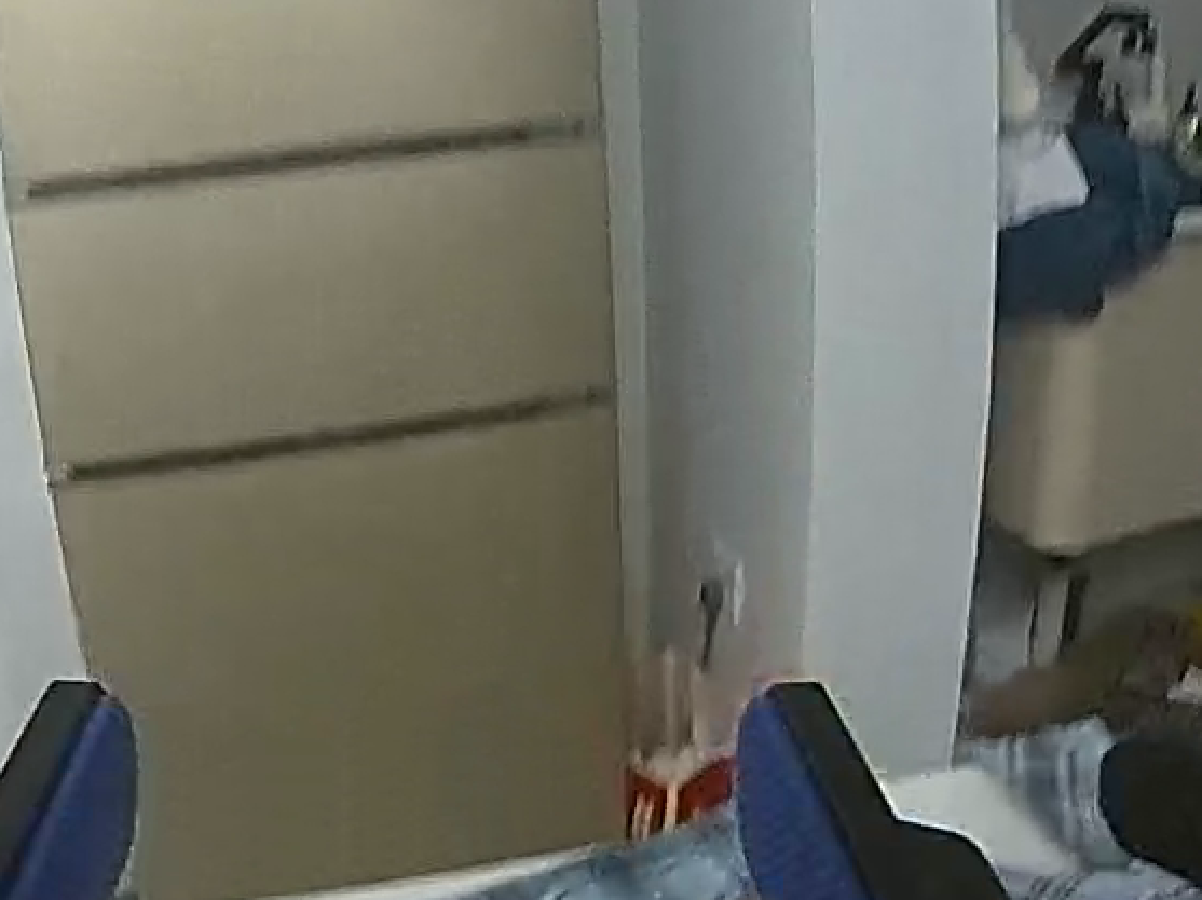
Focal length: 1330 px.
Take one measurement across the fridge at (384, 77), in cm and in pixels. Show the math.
Actual size ≈ 51.1 cm
Edge pixels: (0, 110), (595, 59)
Size in the image = √((595 − 0)² + (110 − 59)²) = 597 px
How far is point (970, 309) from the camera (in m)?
1.395
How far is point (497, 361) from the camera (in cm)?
118.9
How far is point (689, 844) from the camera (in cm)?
54.6
